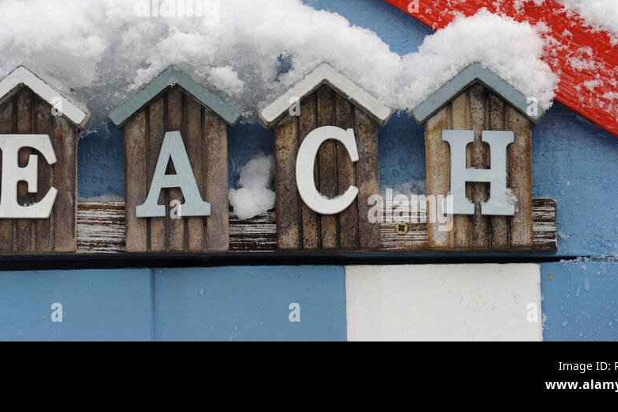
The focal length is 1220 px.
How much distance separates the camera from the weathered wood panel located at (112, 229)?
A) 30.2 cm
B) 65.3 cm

B

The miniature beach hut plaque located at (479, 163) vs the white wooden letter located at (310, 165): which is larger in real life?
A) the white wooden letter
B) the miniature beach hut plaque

B

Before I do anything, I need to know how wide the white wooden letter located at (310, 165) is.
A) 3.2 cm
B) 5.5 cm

A

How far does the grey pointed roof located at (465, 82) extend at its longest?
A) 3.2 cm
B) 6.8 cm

B

